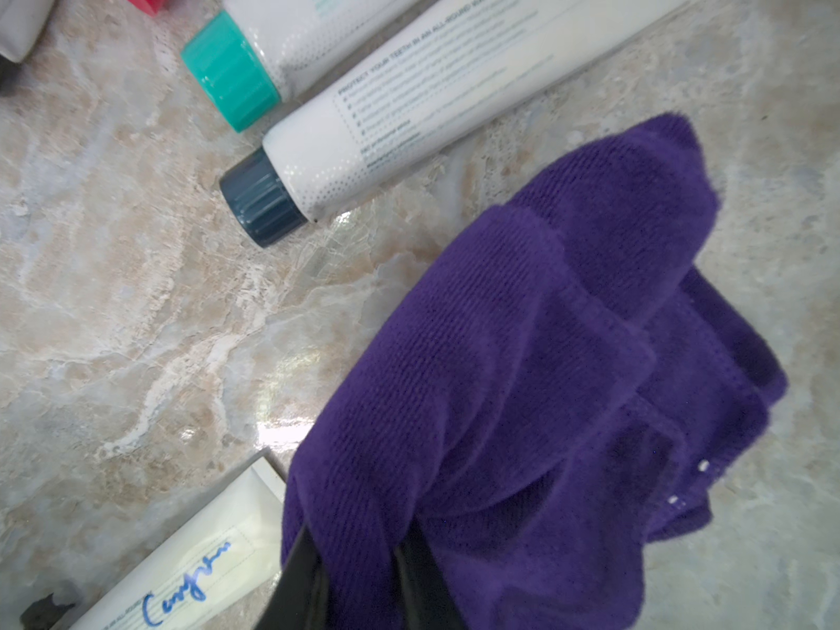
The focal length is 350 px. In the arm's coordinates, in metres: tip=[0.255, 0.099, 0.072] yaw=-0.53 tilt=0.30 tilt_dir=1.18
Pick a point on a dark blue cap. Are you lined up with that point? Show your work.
Dark blue cap: at (256, 195)
Where the gripper would land: (373, 517)
Gap right in the picture: about -0.039 m
Gap up in the picture: about 0.083 m
Picture right, in the arm's axes = (cos(yaw), sin(yaw)) = (cos(-0.53), sin(-0.53)) = (0.863, -0.506)
Picture up, in the arm's axes = (-sin(yaw), cos(yaw)) = (0.506, 0.863)
Move = gap right * picture right + gap up * picture up = -0.039 * (0.863, -0.506) + 0.083 * (0.506, 0.863) = (0.008, 0.091) m
Target = tip + move = (0.255, 0.099) + (0.008, 0.091) = (0.263, 0.190) m
Length of the move = sqrt(0.008^2 + 0.091^2) = 0.091 m
Lined up (within 0.02 m)? 0.091 >= 0.02, so no
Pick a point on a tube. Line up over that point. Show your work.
Tube: at (480, 53)
Where the gripper would land: (373, 517)
Gap right in the picture: about 0.032 m
Gap up in the picture: about 0.125 m
Picture right, in the arm's axes = (cos(yaw), sin(yaw)) = (cos(-0.53), sin(-0.53)) = (0.863, -0.506)
Picture up, in the arm's axes = (-sin(yaw), cos(yaw)) = (0.506, 0.863)
Move = gap right * picture right + gap up * picture up = 0.032 * (0.863, -0.506) + 0.125 * (0.506, 0.863) = (0.091, 0.092) m
Target = tip + move = (0.255, 0.099) + (0.091, 0.092) = (0.346, 0.191) m
Length of the move = sqrt(0.091^2 + 0.092^2) = 0.129 m
Lined up to begin with (within 0.02 m)? 0.129 >= 0.02, so no
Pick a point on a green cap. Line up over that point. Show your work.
Green cap: at (218, 55)
Where the gripper would land: (373, 517)
Gap right in the picture: about -0.050 m
Gap up in the picture: about 0.121 m
Picture right, in the arm's axes = (cos(yaw), sin(yaw)) = (cos(-0.53), sin(-0.53)) = (0.863, -0.506)
Picture up, in the arm's axes = (-sin(yaw), cos(yaw)) = (0.506, 0.863)
Move = gap right * picture right + gap up * picture up = -0.050 * (0.863, -0.506) + 0.121 * (0.506, 0.863) = (0.018, 0.130) m
Target = tip + move = (0.255, 0.099) + (0.018, 0.130) = (0.273, 0.229) m
Length of the move = sqrt(0.018^2 + 0.130^2) = 0.131 m
Lined up to begin with (within 0.02 m)? 0.131 >= 0.02, so no
